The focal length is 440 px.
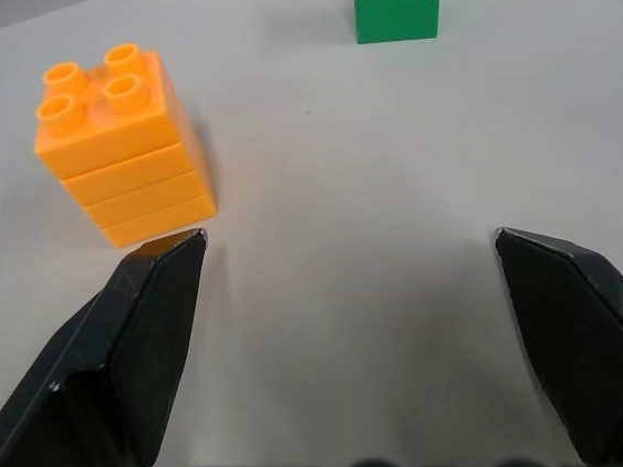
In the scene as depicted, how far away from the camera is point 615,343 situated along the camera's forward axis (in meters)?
0.063

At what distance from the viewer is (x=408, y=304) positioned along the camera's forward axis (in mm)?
100

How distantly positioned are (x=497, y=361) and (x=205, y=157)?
101 millimetres

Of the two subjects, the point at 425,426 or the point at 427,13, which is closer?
the point at 425,426

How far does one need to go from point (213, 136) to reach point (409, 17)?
0.280 ft

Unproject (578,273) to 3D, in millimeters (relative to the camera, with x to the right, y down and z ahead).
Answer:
(44, 7, 71)

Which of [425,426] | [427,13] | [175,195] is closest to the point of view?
[425,426]

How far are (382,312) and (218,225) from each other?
0.175 ft

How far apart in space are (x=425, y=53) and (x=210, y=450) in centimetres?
14.6

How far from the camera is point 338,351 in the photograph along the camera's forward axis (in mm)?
95

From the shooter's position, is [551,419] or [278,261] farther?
[278,261]

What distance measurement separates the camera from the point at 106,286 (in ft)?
0.227

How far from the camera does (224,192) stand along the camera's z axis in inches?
5.17

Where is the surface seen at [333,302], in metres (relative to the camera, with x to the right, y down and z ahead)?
(0.005, 0.016, 0.103)

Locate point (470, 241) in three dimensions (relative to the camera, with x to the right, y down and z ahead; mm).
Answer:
(40, 2, 107)

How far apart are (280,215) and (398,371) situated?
5.3 cm

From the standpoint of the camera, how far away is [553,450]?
0.249ft

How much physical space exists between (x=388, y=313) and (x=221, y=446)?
0.045m

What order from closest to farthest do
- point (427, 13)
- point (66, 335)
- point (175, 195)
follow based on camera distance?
point (66, 335) → point (175, 195) → point (427, 13)

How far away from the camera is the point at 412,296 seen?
0.101 m

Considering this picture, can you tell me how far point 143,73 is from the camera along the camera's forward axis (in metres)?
0.108

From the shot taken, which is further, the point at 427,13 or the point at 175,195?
the point at 427,13

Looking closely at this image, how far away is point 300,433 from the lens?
87mm
